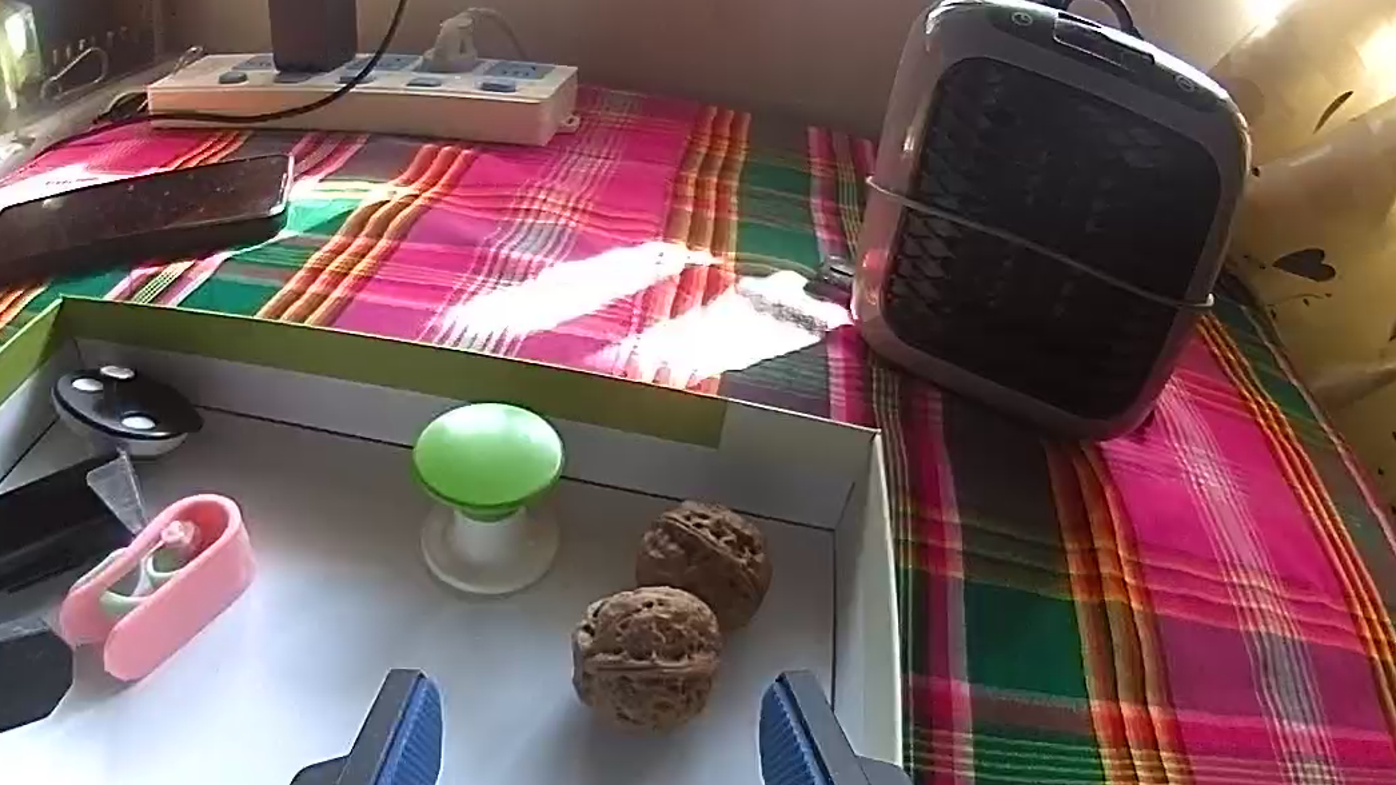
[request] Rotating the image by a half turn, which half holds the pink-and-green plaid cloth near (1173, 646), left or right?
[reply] left
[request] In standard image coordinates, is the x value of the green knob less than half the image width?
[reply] yes
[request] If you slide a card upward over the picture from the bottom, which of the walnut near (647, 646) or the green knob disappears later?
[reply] the green knob
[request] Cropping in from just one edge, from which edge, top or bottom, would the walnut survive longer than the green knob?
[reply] top
